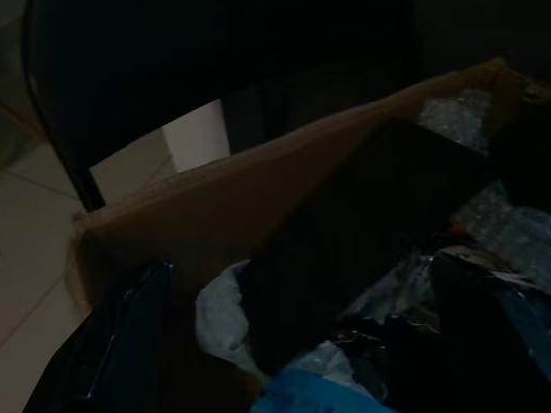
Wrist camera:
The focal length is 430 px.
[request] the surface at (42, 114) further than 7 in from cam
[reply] Yes
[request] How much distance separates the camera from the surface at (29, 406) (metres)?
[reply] About 0.069 m.
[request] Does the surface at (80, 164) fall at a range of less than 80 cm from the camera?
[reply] Yes
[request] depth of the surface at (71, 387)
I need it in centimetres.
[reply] About 6.7 cm.
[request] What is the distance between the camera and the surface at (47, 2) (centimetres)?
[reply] That's 39.6 cm.
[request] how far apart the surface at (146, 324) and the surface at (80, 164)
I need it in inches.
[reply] Roughly 15.4 in in a straight line.
